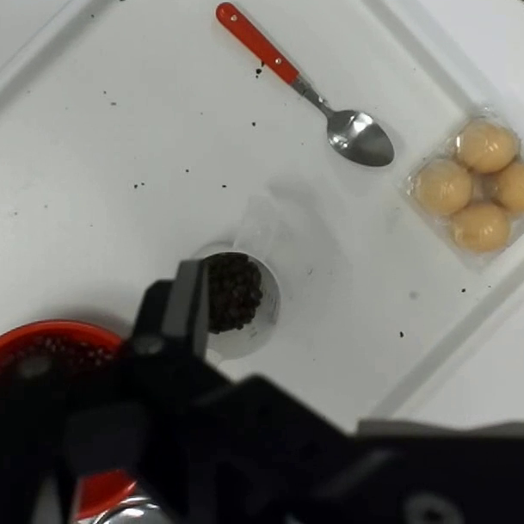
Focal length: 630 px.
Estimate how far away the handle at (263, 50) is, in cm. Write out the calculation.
Real size ≈ 8.7 cm
Edges: (218, 5), (293, 80)
Size in pixels = √((293 - 218)² + (80 - 5)²) = 106 px
Distance from the camera = focal length · real size / size in pixels = 630 · 8.7 / 106 = 51.7 cm
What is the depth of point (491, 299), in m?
0.579
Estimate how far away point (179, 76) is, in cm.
53.1
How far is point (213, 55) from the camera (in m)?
0.533
